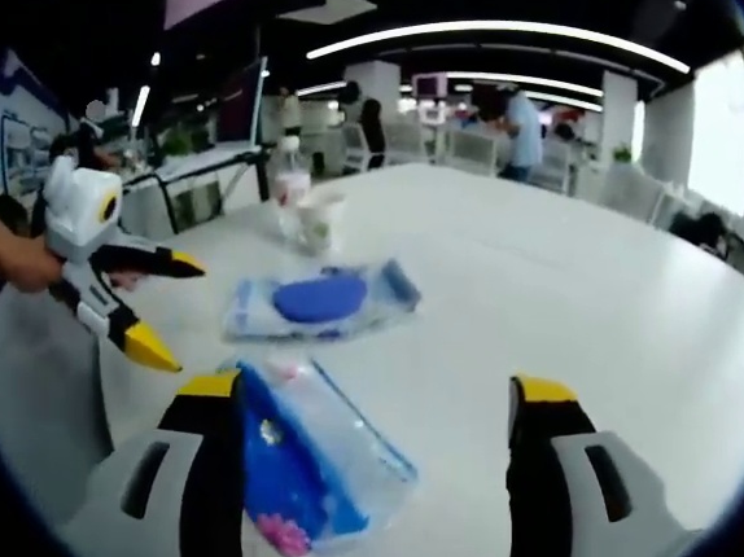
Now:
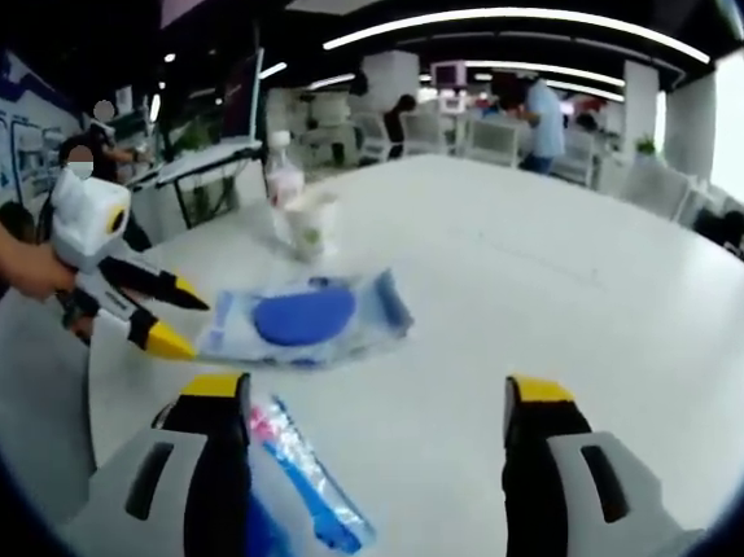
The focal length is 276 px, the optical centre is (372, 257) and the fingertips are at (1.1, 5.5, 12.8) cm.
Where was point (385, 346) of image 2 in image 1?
[399, 319]
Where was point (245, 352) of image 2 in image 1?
[270, 330]
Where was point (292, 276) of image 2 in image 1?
[303, 267]
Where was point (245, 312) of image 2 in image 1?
[265, 296]
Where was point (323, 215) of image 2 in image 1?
[331, 212]
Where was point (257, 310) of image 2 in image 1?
[276, 294]
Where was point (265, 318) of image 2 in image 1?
[284, 300]
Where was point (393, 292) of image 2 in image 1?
[400, 275]
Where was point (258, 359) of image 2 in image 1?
[286, 334]
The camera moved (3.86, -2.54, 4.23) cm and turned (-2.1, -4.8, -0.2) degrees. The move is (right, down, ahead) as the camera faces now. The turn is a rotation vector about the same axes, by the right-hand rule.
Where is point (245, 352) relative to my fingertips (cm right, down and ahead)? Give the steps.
Match in image 1: (270, 330)
Lens distortion: too large to triangulate
Estimated depth ≈ 22.9 cm
Right of the camera ≈ -11.9 cm
Down from the camera ≈ 9.0 cm
From the fingertips = (right, down, depth) - fingertips = (-11.9, 9.0, 22.9) - (1.1, 5.5, 12.8) = (-13.0, 3.5, 10.1) cm
Would the fingertips close on that exact spot? no
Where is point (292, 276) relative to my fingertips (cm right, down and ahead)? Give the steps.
Match in image 1: (303, 267)
Lens distortion: small
Without the rotation = (303, 267) rotated by (2.1, 4.8, 0.2) degrees = (327, 257)
Shift in x = 327 - 292 = 35 px
Pixels from centre = 327 - 372 = -45 px
Depth = (focal length * move right - pixels from centre * move ahead) / shift = (276 * 3.86 - (-45) * 4.23) / 35 = (1065.36 - (-190.35)) / 35 = 1255.71 / 35 = 35.9 cm
Right of the camera ≈ -10.8 cm
Down from the camera ≈ 2.6 cm
From the fingertips = (right, down, depth) - fingertips = (-10.8, 2.6, 35.9) - (1.1, 5.5, 12.8) = (-11.9, -2.9, 23.1) cm
Would the fingertips close on that exact spot? no
